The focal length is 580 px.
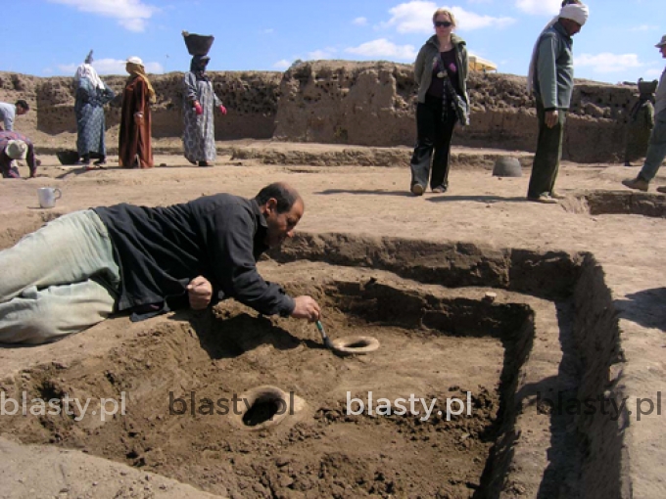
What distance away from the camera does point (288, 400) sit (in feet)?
8.77

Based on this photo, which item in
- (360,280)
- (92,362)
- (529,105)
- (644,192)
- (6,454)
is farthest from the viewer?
(529,105)

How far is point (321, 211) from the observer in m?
4.89

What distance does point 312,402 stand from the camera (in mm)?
2709

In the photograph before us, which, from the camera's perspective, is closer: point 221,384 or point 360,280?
point 221,384

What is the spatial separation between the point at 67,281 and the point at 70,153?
28.9ft

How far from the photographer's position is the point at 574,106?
467 inches

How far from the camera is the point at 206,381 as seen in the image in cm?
288

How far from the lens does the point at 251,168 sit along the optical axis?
9.15 m

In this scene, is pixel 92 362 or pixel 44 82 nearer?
pixel 92 362

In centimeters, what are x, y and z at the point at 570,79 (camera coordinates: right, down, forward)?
(215, -154, 520)

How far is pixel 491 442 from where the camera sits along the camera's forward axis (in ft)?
7.68

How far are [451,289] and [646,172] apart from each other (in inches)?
147

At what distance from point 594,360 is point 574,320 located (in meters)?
0.71

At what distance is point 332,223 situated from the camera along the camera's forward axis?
4258 mm

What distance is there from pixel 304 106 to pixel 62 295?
11.6 meters

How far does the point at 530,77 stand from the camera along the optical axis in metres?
5.31

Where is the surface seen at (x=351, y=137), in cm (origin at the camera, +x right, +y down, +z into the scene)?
(41, -254, 1302)

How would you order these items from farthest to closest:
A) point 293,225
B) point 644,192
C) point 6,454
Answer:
point 644,192
point 293,225
point 6,454

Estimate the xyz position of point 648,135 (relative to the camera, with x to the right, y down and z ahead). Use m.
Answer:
(5.93, -2.14, 10.80)

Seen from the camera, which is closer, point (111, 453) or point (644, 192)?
point (111, 453)

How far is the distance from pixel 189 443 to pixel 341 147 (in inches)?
399

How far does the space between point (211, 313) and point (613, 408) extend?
6.93ft
